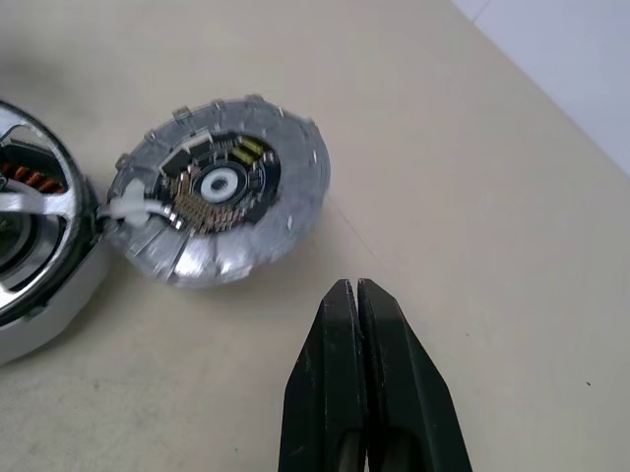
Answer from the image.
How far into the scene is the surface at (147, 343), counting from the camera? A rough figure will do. Around 15 cm.
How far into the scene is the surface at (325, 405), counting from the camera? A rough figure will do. Around 6 cm.
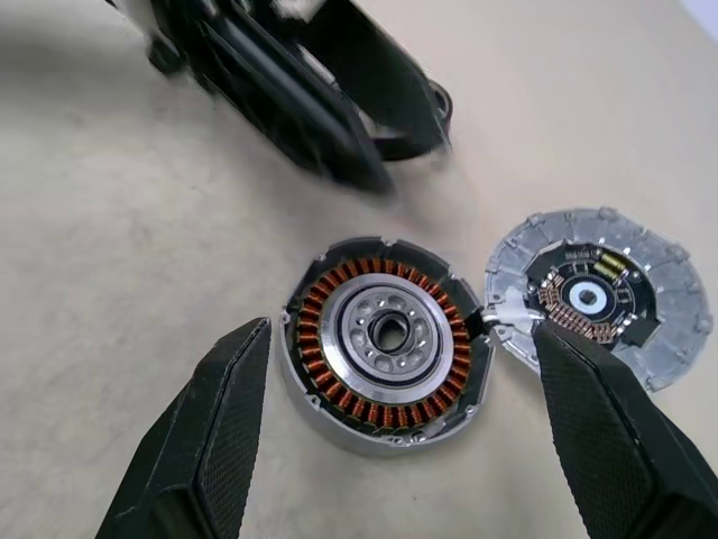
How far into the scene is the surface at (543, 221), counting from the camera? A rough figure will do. Around 21 cm.
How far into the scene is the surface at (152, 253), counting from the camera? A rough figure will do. Around 19 cm.
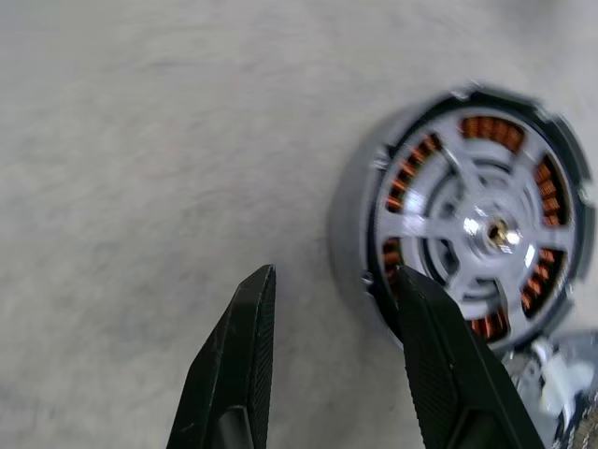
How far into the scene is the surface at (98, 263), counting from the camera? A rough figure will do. Around 10 cm.
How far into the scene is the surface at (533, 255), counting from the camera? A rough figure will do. Around 11 cm.
